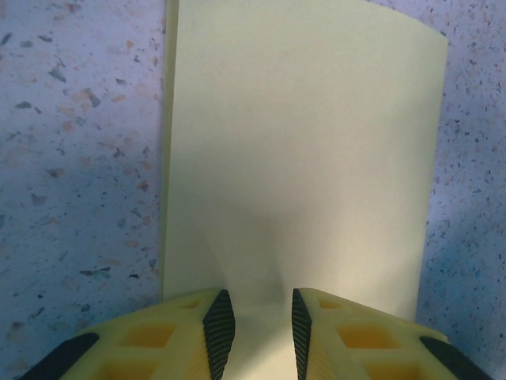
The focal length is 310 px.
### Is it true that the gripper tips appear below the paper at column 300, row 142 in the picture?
yep

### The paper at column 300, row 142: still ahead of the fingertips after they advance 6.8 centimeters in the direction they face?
nope

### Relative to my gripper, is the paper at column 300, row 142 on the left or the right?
right

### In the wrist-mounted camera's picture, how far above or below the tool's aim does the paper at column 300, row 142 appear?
up by 4.1 centimeters

